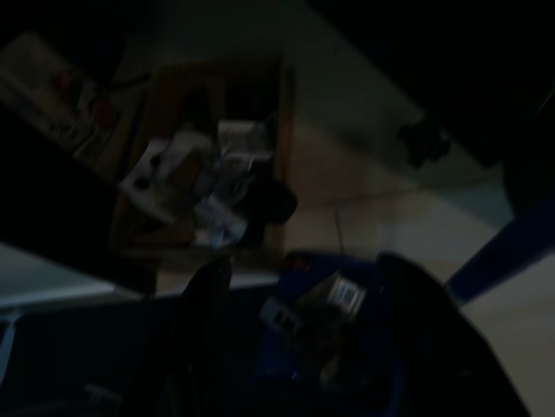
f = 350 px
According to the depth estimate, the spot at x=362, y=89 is 91cm from the camera.
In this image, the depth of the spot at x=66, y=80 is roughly 91cm.
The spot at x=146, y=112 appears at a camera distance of 78cm.
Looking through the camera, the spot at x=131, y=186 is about 70cm away.
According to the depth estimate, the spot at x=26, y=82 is 88cm from the camera.
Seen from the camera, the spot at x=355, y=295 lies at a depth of 66cm.
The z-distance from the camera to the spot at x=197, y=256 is 64cm.
